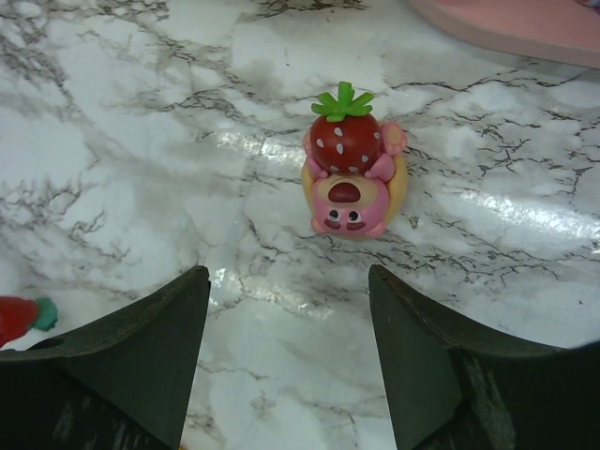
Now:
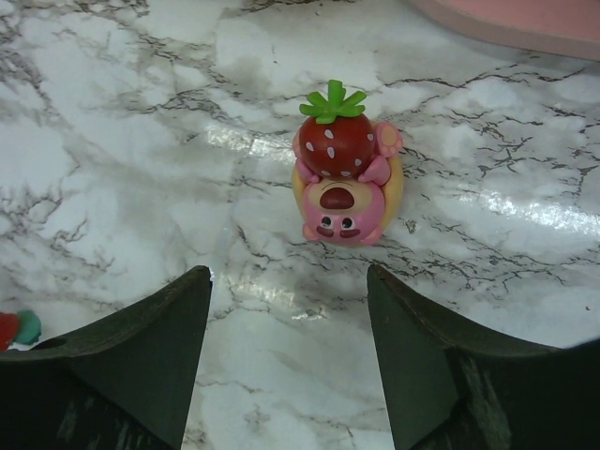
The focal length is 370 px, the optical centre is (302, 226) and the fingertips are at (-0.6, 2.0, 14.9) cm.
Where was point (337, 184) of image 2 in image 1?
[344, 179]
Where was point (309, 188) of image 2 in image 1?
[318, 183]
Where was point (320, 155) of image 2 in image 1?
[329, 151]
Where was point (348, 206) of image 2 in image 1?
[354, 200]
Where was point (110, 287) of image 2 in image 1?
[124, 276]
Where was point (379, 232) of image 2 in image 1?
[383, 226]
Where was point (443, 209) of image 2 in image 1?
[445, 206]
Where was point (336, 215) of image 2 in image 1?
[343, 208]
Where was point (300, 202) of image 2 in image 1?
[309, 197]
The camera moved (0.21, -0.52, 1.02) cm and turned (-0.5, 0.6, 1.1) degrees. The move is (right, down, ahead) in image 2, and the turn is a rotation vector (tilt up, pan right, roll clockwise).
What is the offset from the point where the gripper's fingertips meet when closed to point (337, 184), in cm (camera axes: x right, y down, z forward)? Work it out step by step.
Same point in image 1: (344, 179)
Lens distortion: small
Corrected for the turn = (344, 179) rotated by (0.5, -0.6, -1.1) degrees = (339, 175)
Shift in y = 175 - 184 = -9 px, too small to triangulate
Estimated depth ≈ 15.6 cm
Right of the camera = (x - centre x) × depth / focal length = (337 - 302) × 15.6 / 370 = 1.5 cm
Down from the camera = (y - centre y) × depth / focal length = (184 - 226) × 15.6 / 370 = -1.8 cm
From the fingertips = (right, down, depth) - fingertips = (1.5, -1.8, 15.6) - (-0.6, 2.0, 14.9) = (2.1, -3.8, 0.7) cm
If I closed now, would that point be between the fingertips? no
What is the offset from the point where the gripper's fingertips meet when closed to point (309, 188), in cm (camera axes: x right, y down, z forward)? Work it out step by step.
Same point in image 1: (318, 183)
Lens distortion: small
Corrected for the turn = (318, 183) rotated by (0.5, -0.6, -1.1) degrees = (313, 179)
Shift in y = 179 - 188 = -9 px, too small to triangulate
Estimated depth ≈ 16.4 cm
Right of the camera = (x - centre x) × depth / focal length = (309 - 302) × 16.4 / 370 = 0.3 cm
Down from the camera = (y - centre y) × depth / focal length = (188 - 226) × 16.4 / 370 = -1.7 cm
From the fingertips = (right, down, depth) - fingertips = (0.3, -1.7, 16.4) - (-0.6, 2.0, 14.9) = (0.9, -3.7, 1.5) cm
If I closed now, would that point be between the fingertips? no
